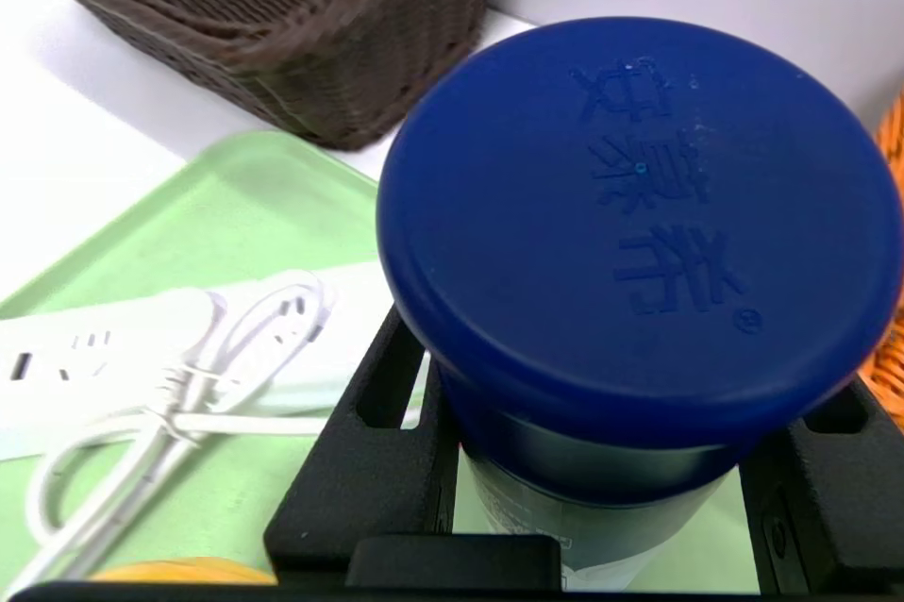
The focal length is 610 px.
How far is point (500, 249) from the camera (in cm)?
6.0
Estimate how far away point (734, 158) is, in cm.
6.6
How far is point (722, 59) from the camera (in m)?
0.07
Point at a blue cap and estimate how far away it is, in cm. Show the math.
Position in the image: (644, 227)
Opposite edges: (378, 201), (903, 264)
Apparent size = sqrt((903 - 378)^2 + (264 - 201)^2) = 529 px
Real size ≈ 5.3 cm
Distance = focal length * real size / apparent size = 610 * 5.3 / 529 = 6.1 cm
